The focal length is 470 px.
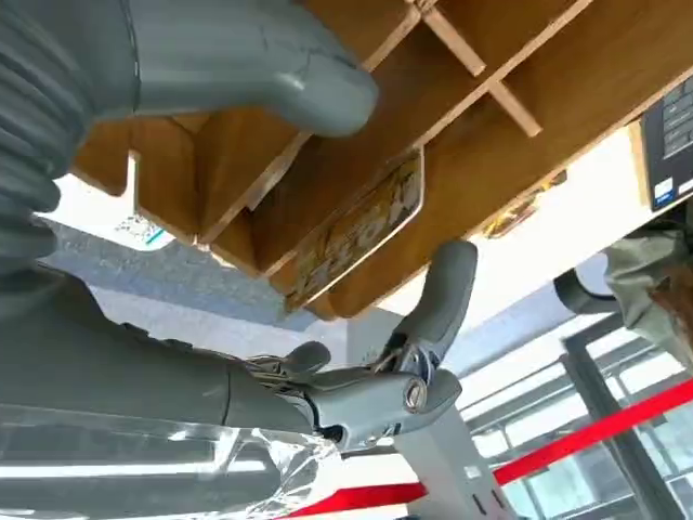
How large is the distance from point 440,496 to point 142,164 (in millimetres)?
1152

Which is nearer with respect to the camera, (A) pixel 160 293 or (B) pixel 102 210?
(B) pixel 102 210

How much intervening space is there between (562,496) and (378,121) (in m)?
3.817

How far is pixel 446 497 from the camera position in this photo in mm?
1091

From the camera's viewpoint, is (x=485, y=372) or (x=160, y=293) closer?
(x=160, y=293)

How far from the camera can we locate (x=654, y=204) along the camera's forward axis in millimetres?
458

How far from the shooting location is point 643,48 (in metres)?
0.126

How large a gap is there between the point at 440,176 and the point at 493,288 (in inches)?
15.76

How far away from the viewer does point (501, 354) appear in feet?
10.785

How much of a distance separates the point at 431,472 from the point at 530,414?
8.869 feet

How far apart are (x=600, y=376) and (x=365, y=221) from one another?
3.715m

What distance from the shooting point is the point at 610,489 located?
3.006 meters

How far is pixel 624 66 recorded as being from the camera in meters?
0.129

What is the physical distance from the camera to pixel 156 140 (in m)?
0.177

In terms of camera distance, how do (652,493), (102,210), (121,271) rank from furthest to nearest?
(652,493), (121,271), (102,210)

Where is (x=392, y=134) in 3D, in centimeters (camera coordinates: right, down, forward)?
(1.5, -3.9, 14.7)

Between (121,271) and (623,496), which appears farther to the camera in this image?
(623,496)

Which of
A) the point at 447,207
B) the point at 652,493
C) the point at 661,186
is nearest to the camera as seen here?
the point at 447,207

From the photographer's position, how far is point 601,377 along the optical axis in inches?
128.06

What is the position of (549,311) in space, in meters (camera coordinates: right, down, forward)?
(1.283, 0.325, 2.869)

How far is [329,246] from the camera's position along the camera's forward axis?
0.481 feet

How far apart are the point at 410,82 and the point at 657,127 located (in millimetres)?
301

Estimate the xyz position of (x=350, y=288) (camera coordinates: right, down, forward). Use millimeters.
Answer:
(2, 11, 184)
